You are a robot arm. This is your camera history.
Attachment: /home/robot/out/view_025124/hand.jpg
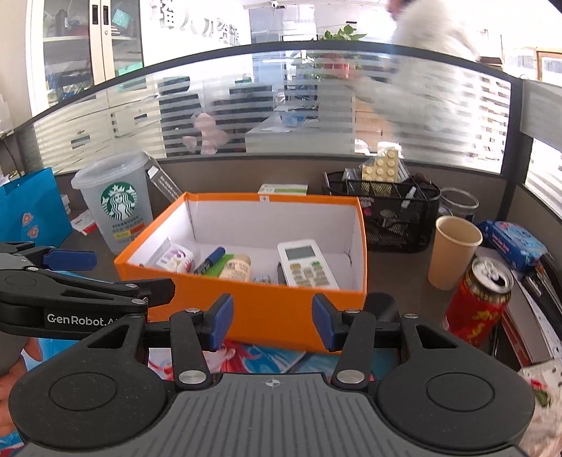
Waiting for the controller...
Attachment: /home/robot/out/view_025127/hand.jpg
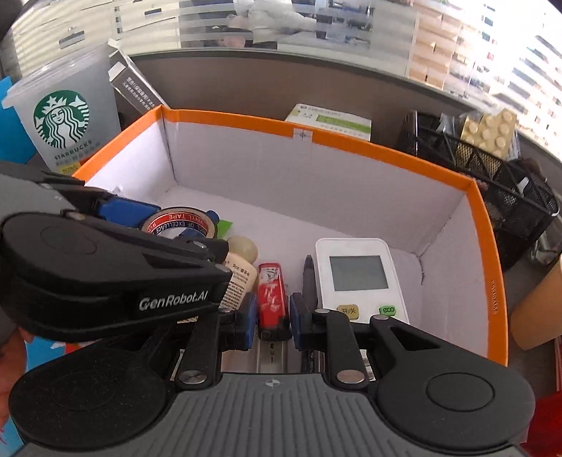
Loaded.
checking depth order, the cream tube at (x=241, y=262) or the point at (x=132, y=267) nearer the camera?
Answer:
the point at (x=132, y=267)
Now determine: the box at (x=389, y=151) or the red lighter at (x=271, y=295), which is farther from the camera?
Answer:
the box
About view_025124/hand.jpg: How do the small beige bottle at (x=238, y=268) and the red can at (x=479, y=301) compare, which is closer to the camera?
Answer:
the red can
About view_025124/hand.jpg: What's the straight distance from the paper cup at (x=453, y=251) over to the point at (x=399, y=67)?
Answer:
32.5 cm
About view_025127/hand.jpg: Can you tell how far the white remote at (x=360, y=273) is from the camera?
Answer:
16.7 cm
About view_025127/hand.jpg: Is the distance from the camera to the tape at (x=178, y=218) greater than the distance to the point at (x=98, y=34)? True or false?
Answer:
false
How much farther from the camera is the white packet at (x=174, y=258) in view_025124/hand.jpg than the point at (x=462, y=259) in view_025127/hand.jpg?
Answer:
19.5 cm
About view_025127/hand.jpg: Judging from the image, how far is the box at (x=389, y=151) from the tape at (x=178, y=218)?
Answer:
16.3 cm
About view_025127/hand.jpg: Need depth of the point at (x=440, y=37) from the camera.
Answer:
19.4 cm
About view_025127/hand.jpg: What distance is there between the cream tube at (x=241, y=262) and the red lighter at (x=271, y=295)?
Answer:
4.9 cm
